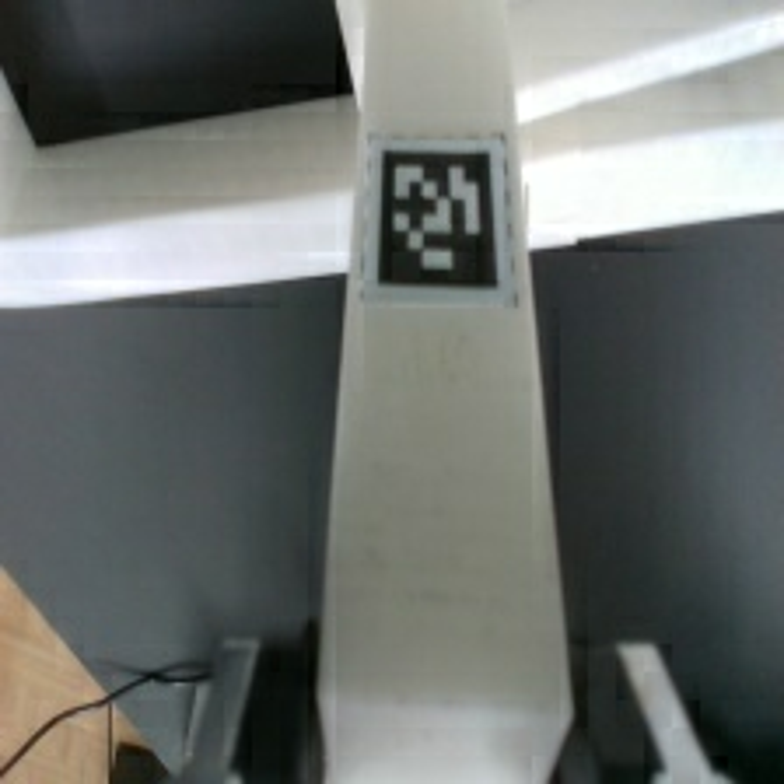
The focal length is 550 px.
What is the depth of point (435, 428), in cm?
7.7
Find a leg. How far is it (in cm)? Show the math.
Position in the image: (439, 456)
Endpoints: (341, 392), (540, 392)
Span in pixels = 540 - 341 = 199 px
Actual span: about 2.9 cm
Depth = focal length * actual span / span in pixels = 550 * 2.9 / 199 = 8.0 cm
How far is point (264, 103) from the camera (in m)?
0.20
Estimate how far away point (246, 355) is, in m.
0.27
